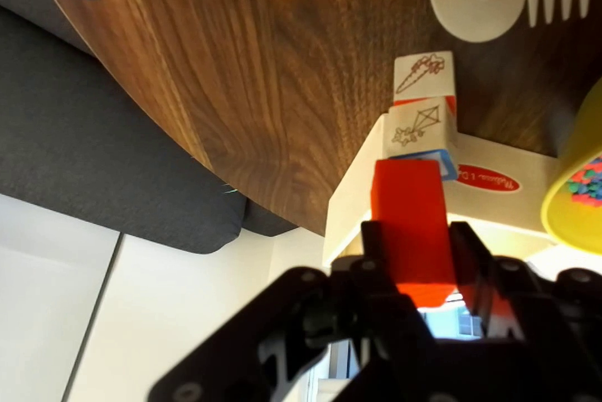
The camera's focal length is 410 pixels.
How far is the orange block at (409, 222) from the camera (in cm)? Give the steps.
Real span ≈ 6.4 cm
Edge pixels: (401, 159), (421, 306)
Span in pixels = √((421 - 401)² + (306 - 159)²) = 148 px
Distance from the camera = focal length × real span / span in pixels = 410 × 6.4 / 148 = 17.7 cm
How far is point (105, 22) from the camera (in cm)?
21.3
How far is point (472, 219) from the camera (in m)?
0.241
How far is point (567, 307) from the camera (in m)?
0.115
